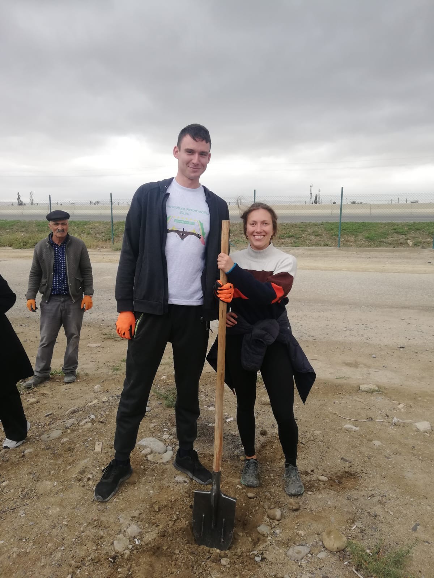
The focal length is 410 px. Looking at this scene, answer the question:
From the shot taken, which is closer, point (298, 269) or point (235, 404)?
point (235, 404)

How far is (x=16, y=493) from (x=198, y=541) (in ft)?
4.11

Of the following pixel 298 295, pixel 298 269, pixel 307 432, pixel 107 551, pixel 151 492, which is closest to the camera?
pixel 107 551

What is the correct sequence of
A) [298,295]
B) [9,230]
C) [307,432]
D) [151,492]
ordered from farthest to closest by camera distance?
[9,230] → [298,295] → [307,432] → [151,492]

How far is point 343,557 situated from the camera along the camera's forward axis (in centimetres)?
220

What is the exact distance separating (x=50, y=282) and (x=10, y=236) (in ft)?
59.5

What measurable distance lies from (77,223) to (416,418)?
23789 millimetres

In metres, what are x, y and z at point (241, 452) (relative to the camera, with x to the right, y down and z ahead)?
(0.18, 1.25, 3.13)

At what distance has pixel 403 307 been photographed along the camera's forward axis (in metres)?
7.34

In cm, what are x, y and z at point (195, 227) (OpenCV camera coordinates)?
(-14, -38, 254)

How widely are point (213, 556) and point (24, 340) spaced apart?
4528mm

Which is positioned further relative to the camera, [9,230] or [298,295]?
[9,230]

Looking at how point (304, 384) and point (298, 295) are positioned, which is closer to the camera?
point (304, 384)

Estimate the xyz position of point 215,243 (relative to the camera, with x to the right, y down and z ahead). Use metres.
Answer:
(-0.01, -0.29, 2.55)

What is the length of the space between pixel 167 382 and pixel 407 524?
2517 millimetres

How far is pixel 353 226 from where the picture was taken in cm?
1984

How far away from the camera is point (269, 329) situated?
2.46 m

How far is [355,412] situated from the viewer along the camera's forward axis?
368cm

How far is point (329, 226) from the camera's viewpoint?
1991cm

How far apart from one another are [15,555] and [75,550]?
1.01ft

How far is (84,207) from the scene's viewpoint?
53.3m

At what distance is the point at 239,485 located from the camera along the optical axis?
275 cm

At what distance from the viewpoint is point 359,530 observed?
2365 millimetres
